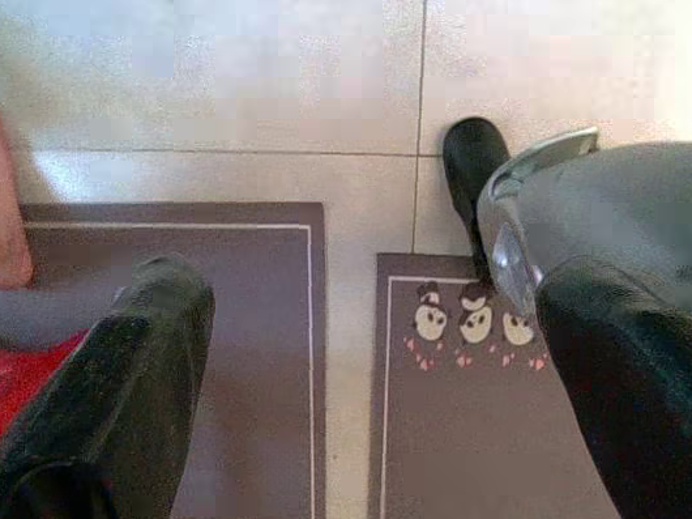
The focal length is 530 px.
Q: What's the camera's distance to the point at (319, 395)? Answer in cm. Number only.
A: 67.0
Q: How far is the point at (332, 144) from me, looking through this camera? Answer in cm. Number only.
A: 60.8
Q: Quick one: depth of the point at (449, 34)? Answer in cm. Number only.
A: 56.8
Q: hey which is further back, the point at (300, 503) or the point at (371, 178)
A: point at (300, 503)
